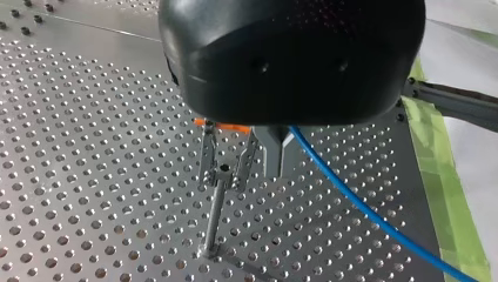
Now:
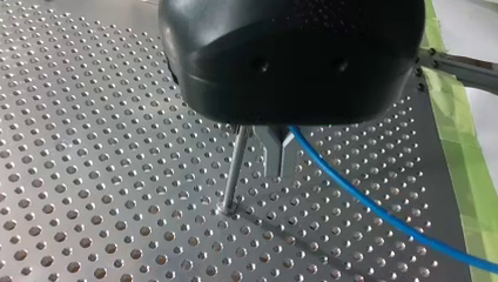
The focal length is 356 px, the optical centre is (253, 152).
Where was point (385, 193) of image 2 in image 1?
[366, 228]
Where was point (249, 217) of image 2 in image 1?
[231, 260]
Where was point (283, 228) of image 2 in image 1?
[265, 270]
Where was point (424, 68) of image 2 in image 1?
[404, 98]
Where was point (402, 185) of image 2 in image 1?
[382, 219]
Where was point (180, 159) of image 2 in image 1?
[161, 199]
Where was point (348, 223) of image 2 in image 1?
[329, 262]
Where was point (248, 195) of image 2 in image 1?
[230, 235]
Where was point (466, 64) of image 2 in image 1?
[445, 92]
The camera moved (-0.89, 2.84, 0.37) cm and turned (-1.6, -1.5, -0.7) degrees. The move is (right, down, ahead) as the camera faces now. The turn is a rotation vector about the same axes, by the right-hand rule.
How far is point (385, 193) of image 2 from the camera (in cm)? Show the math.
Same point in image 1: (366, 228)
Lens distortion: small
With the camera's turn undone = (366, 228) rotated by (1.6, 1.5, 0.7) degrees = (375, 220)
Disparity in y = 220 − 193 = 27 px
Pixels from centre = 220 − 152 = 68 px
Depth = (focal length × move down − pixels from centre × move ahead) / disparity = (356 × 2.84 − 68 × 0.37) / 27 = (1011.04 − 25.16) / 27 = 985.88 / 27 = 36.5 cm
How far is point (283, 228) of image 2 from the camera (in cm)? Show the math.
Same point in image 1: (265, 270)
Lens distortion: small
With the camera's turn undone = (265, 270) rotated by (1.6, 1.5, 0.7) degrees = (273, 259)
Disparity in y = 259 − 228 = 31 px
Pixels from centre = 259 − 152 = 107 px
Depth = (focal length × move down − pixels from centre × move ahead) / disparity = (356 × 2.84 − 107 × 0.37) / 31 = (1011.04 − 39.59) / 31 = 971.45 / 31 = 31.3 cm
